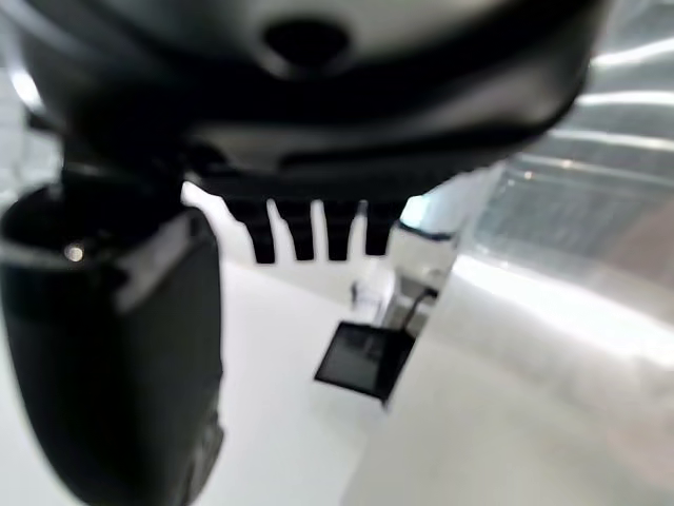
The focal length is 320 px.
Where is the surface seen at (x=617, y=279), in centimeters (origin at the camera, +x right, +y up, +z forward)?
(18.8, -1.1, 21.3)

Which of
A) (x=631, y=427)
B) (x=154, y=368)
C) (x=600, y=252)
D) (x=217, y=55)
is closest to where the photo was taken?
(x=217, y=55)

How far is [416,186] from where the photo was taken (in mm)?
70

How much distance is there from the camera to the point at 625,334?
0.191 meters

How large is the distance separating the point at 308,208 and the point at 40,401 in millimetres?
83

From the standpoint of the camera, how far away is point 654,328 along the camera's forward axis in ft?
0.595

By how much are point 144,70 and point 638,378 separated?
246 millimetres

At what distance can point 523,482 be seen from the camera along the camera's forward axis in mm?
186

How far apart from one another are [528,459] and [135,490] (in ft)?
0.689

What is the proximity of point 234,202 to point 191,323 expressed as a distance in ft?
0.126

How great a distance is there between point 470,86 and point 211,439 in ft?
0.372

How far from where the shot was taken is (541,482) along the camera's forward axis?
175mm

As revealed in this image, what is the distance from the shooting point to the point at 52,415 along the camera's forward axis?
0.205 ft

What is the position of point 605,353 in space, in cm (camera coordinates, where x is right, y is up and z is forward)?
(16.3, -5.4, 19.2)

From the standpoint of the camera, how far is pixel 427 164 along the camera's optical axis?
6.2cm

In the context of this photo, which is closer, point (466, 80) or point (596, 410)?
point (466, 80)

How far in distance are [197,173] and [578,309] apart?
0.257 meters

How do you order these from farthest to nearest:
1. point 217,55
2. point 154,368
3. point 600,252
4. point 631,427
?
1. point 600,252
2. point 631,427
3. point 154,368
4. point 217,55

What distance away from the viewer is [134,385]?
0.214 feet

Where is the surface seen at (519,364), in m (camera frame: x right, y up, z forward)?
(0.135, -0.074, 0.234)

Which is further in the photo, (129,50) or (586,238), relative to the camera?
(586,238)

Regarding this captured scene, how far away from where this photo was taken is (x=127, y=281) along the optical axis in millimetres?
60
